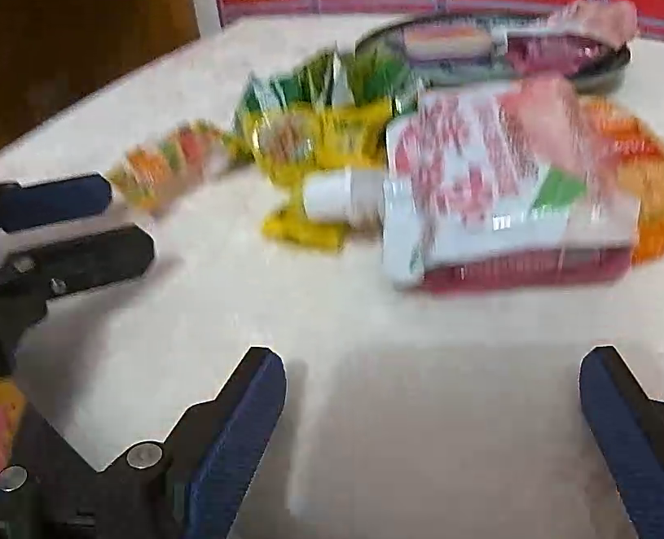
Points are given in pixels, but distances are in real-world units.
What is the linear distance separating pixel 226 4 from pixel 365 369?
563mm

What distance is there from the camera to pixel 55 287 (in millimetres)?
144

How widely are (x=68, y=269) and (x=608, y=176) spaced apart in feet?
0.555

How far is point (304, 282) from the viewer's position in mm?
169

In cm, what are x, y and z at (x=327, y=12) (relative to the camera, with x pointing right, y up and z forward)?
(-1.4, 27.4, 48.9)

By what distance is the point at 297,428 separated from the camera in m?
0.128

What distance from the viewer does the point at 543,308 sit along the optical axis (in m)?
0.140

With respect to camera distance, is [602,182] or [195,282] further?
[195,282]

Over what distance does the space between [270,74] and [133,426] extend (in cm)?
28.0

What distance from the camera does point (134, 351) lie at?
0.159 meters

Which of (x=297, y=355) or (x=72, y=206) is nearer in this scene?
(x=297, y=355)

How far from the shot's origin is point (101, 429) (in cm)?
13.7

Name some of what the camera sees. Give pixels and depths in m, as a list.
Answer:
- orange packet (661,180): 0.147 m
- pouch (483,180): 0.133 m

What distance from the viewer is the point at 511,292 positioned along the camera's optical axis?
0.484ft

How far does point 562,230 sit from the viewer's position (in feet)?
0.393

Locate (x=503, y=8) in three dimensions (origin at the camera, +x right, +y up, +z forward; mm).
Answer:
(148, 237, 390)

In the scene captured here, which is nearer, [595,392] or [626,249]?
[595,392]

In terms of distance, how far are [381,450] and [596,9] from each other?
0.886 feet
